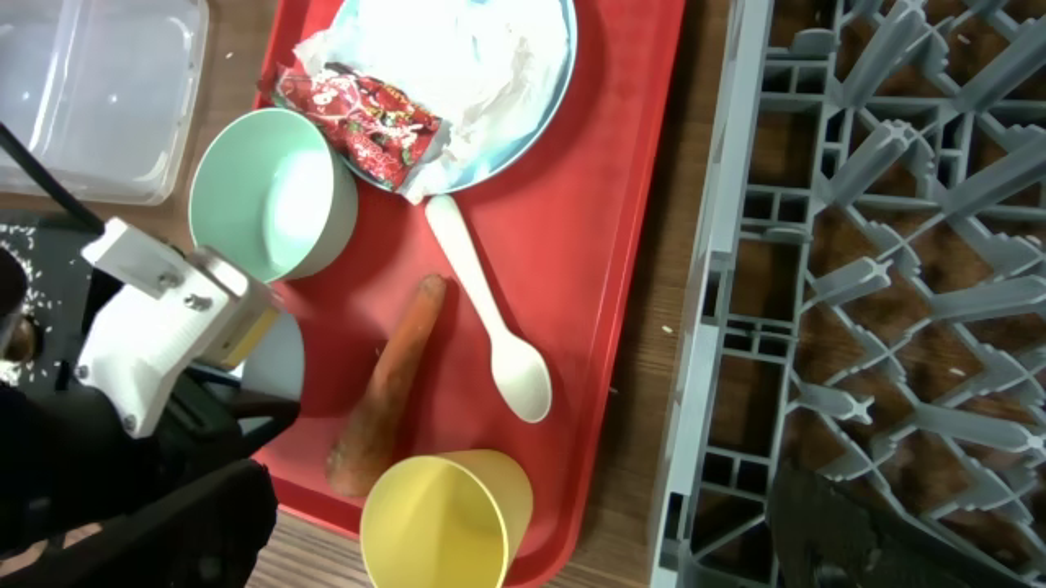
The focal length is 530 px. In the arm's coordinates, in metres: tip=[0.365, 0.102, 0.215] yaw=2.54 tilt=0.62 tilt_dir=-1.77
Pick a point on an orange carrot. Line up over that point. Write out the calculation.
Orange carrot: at (362, 451)
Spot straight below the gripper: (622, 401)
Offset right in the picture ≈ -0.150 m
Offset up in the picture ≈ -0.032 m
Picture right, in the arm's axes = (cos(yaw), sin(yaw)) = (cos(2.54), sin(2.54)) = (-0.824, 0.566)
Picture up, in the arm's axes = (-sin(yaw), cos(yaw)) = (-0.566, -0.824)
Move = offset right * picture right + offset up * picture up = -0.150 * (-0.824, 0.566) + (-0.032) * (-0.566, -0.824) = (0.142, -0.059) m
Target = tip + move = (0.365, 0.102) + (0.142, -0.059) = (0.507, 0.043) m
Distance to move = sqrt(0.142^2 + (-0.059)^2) = 0.154 m
Already lined up (within 0.02 m)? 0.154 >= 0.02, so no
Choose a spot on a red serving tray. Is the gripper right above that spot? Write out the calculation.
Red serving tray: at (553, 214)
Spot straight below the gripper: (622, 401)
Offset right in the picture ≈ -0.040 m
Offset up in the picture ≈ 0.115 m
Picture right, in the arm's axes = (cos(yaw), sin(yaw)) = (cos(2.54), sin(2.54)) = (-0.824, 0.566)
Picture up, in the arm's axes = (-sin(yaw), cos(yaw)) = (-0.566, -0.824)
Move = offset right * picture right + offset up * picture up = -0.040 * (-0.824, 0.566) + 0.115 * (-0.566, -0.824) = (-0.032, -0.117) m
Target = tip + move = (0.365, 0.102) + (-0.032, -0.117) = (0.333, -0.015) m
Distance to move = sqrt((-0.032)^2 + (-0.117)^2) = 0.121 m
Lined up (within 0.02 m)? 0.121 >= 0.02, so no
